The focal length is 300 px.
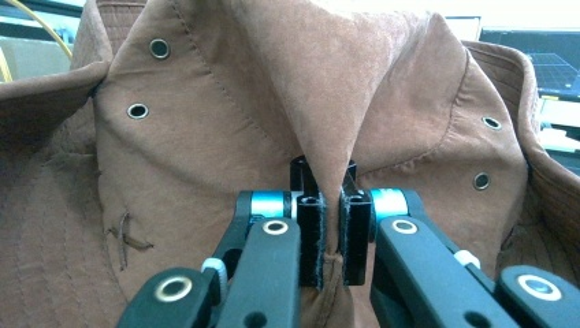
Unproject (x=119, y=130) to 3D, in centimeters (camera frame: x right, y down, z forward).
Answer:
(-9.8, -1.9, 17.0)

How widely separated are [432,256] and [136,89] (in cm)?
18.1

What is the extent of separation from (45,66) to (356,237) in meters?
1.89

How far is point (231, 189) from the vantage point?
0.551 feet

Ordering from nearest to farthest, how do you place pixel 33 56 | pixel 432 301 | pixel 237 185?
1. pixel 432 301
2. pixel 237 185
3. pixel 33 56

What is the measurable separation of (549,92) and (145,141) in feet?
6.41

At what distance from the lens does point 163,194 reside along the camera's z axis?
0.17 meters

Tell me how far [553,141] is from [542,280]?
5.330ft

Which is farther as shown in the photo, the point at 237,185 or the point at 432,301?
the point at 237,185

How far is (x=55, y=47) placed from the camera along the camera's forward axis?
147.5cm

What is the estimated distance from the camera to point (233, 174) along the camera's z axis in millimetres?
169

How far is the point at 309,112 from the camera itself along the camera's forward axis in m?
0.11

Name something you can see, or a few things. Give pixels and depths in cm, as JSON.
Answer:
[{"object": "brown hat", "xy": [226, 103], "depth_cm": 18.0}]

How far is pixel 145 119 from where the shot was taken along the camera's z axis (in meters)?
0.17

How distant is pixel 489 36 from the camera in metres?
1.57

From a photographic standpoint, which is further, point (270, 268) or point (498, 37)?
point (498, 37)

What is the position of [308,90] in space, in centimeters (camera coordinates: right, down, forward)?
(0.7, -2.8, 11.4)

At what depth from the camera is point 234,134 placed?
17.6cm
